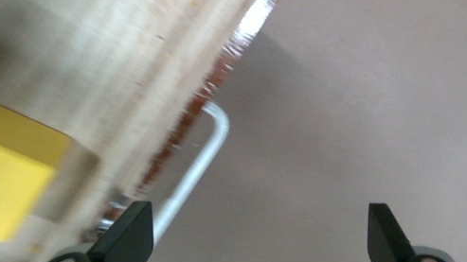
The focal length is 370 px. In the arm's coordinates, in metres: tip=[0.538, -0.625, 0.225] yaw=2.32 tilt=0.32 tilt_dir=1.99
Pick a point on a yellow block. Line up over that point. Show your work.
Yellow block: pixel (20, 150)
Spot straight below the gripper: (206, 104)
Gap right in the picture ≈ -0.115 m
Gap up in the picture ≈ 0.021 m (measured in the arm's xy plane; from this camera angle, the point appears below the landing spot)
Picture right, in the arm's axes = (cos(yaw), sin(yaw)) = (cos(2.32), sin(2.32)) = (-0.681, 0.732)
Picture up, in the arm's axes = (-sin(yaw), cos(yaw)) = (-0.732, -0.681)
Move = gap right × picture right + gap up × picture up = -0.115 × (-0.681, 0.732) + 0.021 × (-0.732, -0.681) = (0.063, -0.098) m
Target = tip + move = (0.538, -0.625) + (0.063, -0.098) = (0.601, -0.723) m
Length of the move = √(0.063² + (-0.098)²) = 0.117 m
Already lined up (within 0.02 m)? 0.117 ≥ 0.02, so no
